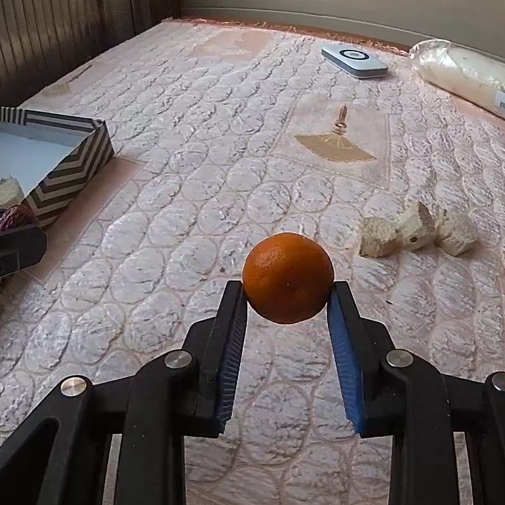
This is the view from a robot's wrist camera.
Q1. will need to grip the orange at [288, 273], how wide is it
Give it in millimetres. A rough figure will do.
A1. 30 millimetres.

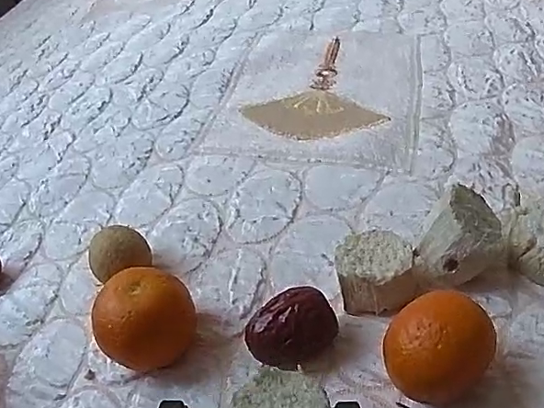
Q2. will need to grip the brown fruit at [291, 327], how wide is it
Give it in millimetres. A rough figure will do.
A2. 28 millimetres.

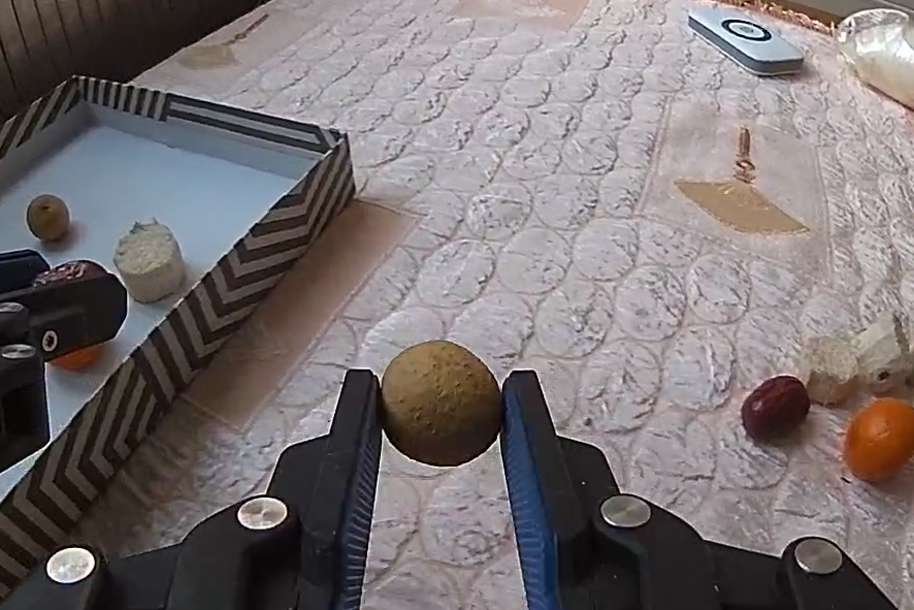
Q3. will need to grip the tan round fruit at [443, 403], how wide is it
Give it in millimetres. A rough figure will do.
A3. 22 millimetres.

